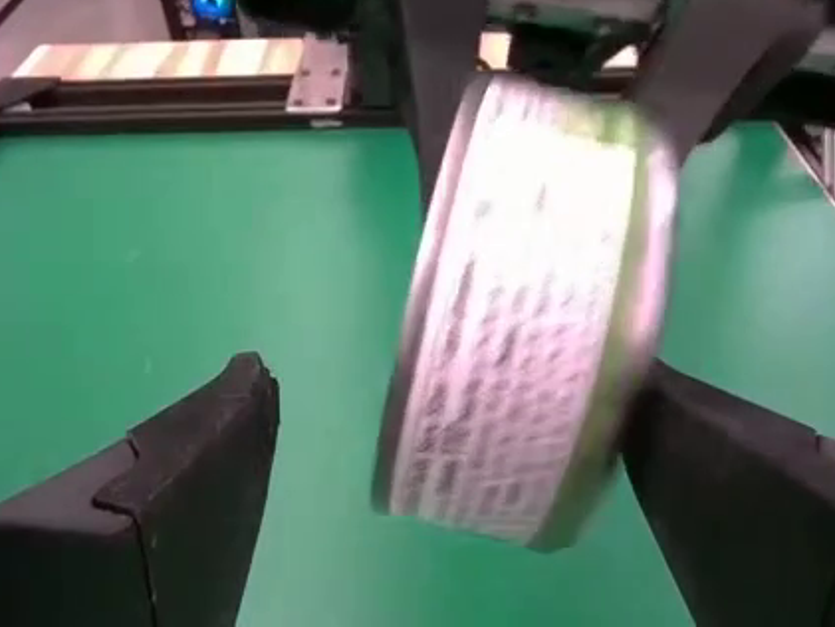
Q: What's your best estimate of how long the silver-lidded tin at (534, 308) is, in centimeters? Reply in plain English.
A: The estimate for the length of the silver-lidded tin at (534, 308) is 7.4cm.
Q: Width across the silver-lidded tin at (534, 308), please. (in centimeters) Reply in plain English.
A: The silver-lidded tin at (534, 308) is approximately 3.5cm in width.
